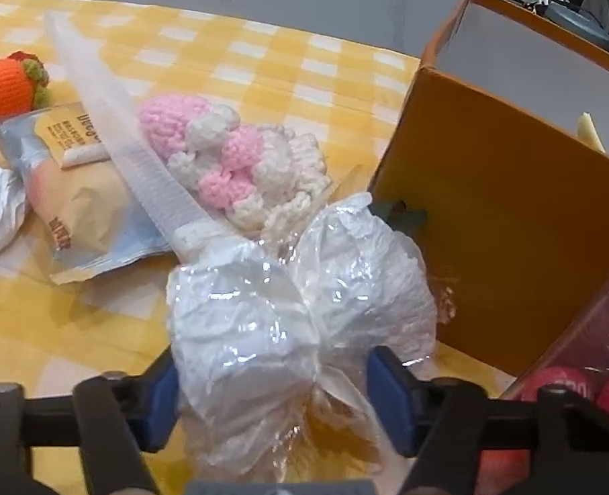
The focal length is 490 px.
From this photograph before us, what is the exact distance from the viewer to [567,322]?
19.2 cm

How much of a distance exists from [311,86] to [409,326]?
0.27m

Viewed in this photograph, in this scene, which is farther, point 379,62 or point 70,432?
point 379,62

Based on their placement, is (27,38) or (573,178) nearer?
(573,178)

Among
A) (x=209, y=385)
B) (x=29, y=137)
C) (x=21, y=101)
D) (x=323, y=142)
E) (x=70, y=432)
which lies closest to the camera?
(x=70, y=432)

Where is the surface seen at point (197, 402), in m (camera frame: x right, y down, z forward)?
(-0.025, 0.036, 0.112)

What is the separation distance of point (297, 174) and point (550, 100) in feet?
0.75

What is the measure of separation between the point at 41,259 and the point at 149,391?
14.1 cm

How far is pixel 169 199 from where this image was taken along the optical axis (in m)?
0.20

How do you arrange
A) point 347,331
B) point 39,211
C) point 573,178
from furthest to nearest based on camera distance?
point 39,211
point 573,178
point 347,331

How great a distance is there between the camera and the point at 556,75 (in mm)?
315

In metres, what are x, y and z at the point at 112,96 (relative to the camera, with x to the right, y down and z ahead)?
(-0.086, -0.068, 0.208)

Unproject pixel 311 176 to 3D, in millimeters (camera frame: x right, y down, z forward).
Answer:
(3, -30, 216)

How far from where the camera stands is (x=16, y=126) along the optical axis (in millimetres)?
211

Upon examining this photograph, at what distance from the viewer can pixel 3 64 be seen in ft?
0.80

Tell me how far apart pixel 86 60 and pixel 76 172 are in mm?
60

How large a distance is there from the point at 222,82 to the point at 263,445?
0.944 feet

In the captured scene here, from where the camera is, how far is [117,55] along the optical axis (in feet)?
1.14

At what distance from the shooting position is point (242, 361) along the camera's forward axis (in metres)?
0.12

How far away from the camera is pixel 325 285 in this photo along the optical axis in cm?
13.8

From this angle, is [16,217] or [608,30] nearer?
[16,217]

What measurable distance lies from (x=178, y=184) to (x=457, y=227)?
0.11m

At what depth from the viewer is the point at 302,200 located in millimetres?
212
